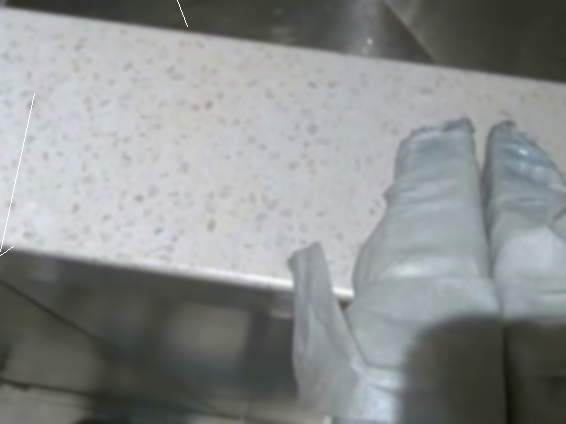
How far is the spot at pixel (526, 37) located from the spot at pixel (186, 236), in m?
0.384m
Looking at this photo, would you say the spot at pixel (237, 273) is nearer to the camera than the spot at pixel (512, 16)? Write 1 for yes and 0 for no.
1
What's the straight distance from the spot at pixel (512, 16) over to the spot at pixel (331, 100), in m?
0.337m
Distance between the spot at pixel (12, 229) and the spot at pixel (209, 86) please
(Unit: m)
0.086m
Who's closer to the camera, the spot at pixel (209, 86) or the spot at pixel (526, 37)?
the spot at pixel (209, 86)
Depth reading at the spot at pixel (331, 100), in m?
0.268m
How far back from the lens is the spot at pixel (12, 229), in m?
0.265m
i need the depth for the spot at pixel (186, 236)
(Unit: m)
0.255m
